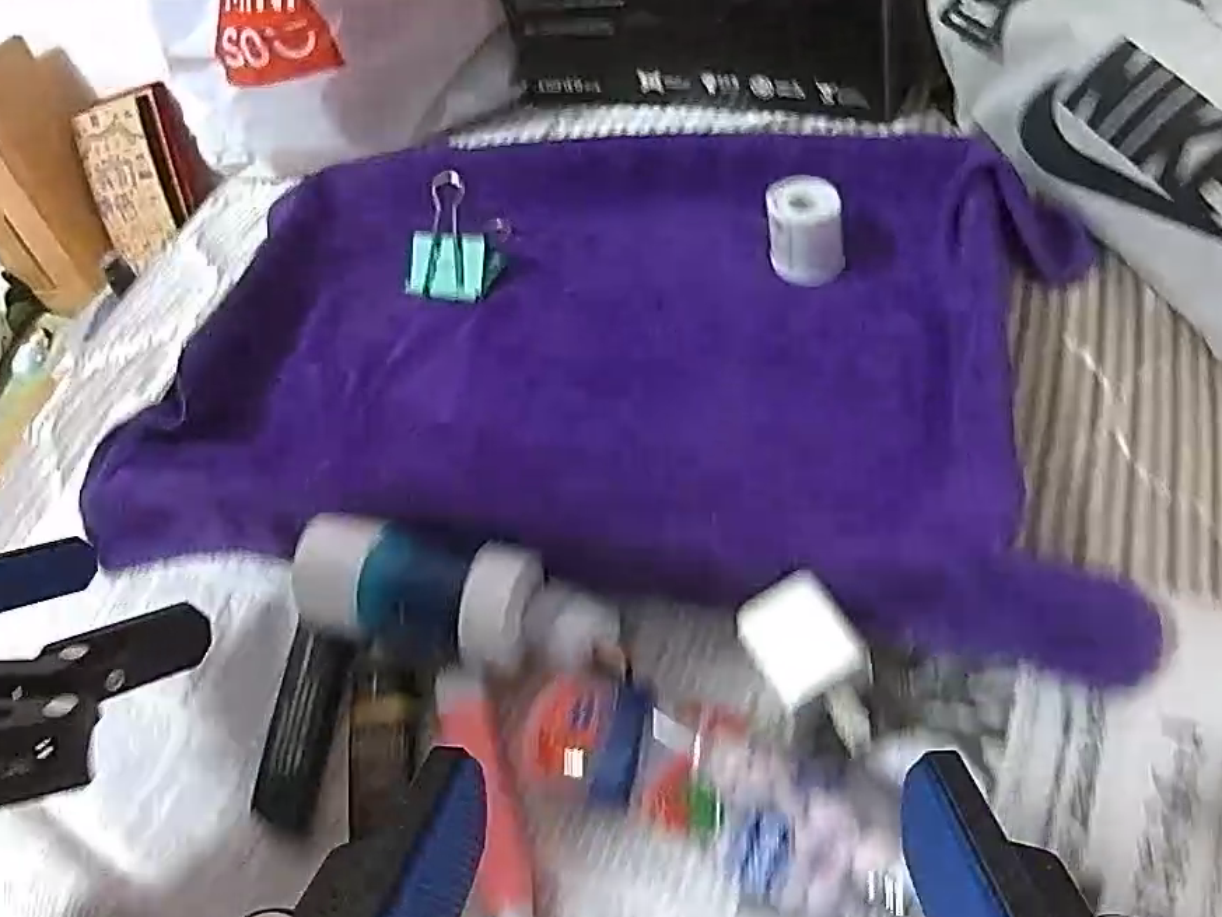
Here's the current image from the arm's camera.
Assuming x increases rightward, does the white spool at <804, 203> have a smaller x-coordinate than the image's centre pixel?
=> no
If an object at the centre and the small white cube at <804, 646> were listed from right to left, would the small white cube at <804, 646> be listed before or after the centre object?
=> before
